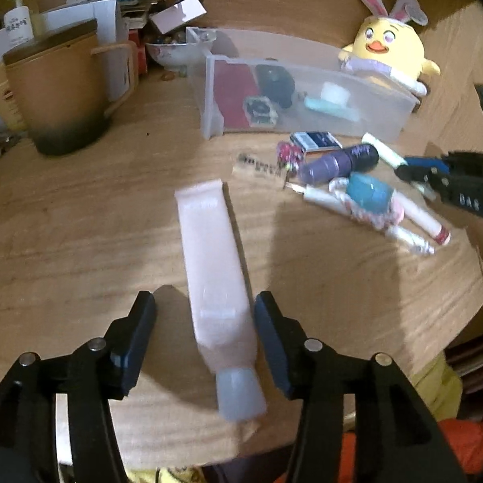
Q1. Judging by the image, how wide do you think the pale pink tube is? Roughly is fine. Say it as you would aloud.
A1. Thirty-one millimetres

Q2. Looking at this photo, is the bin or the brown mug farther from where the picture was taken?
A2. The bin

